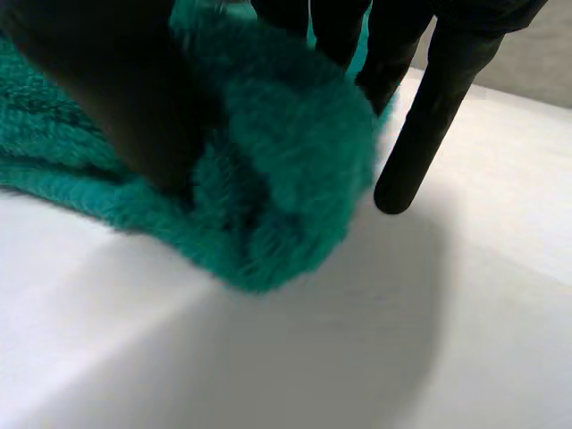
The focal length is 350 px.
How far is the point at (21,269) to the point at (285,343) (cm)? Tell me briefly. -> distance from the point at (21,269) to the point at (285,343) is roughly 21.3 cm
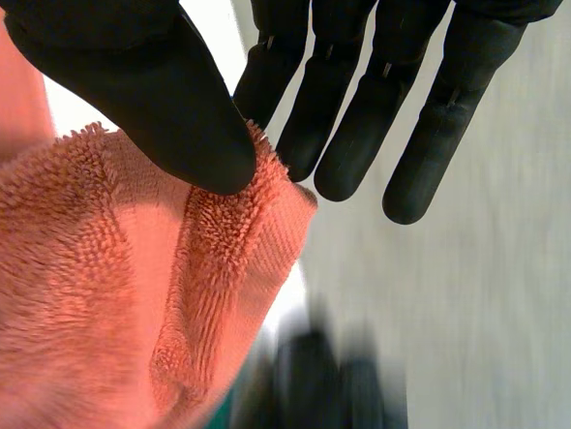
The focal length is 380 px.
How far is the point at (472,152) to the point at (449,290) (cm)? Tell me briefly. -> distance from the point at (472,152) to the point at (449,290) is roughly 20.2 cm
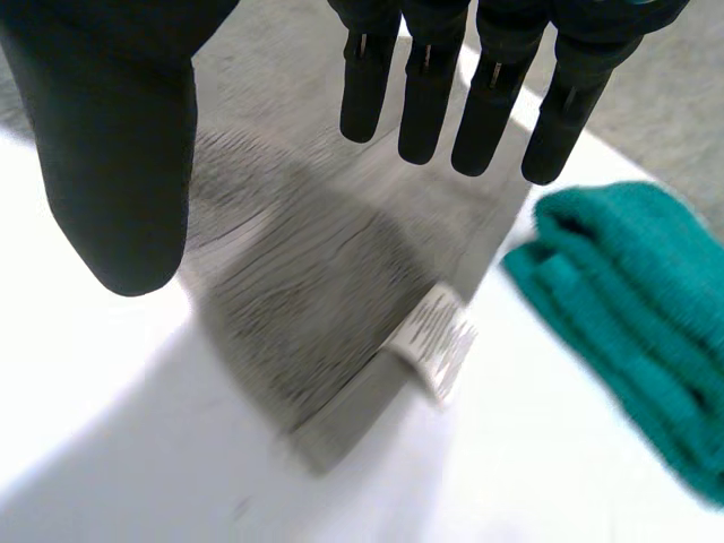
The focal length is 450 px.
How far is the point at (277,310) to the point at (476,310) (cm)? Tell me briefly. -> distance from the point at (277,310) to the point at (476,310) is roughly 11.1 cm
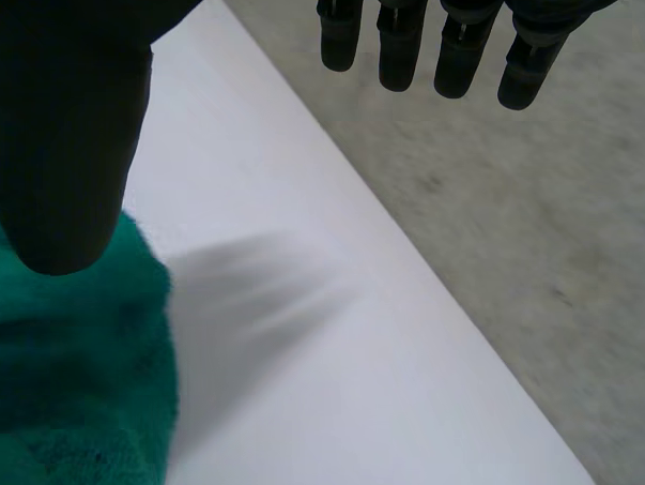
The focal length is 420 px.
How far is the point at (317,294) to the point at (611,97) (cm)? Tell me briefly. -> distance from the point at (317,294) to the point at (611,97) is roughly 39.5 cm
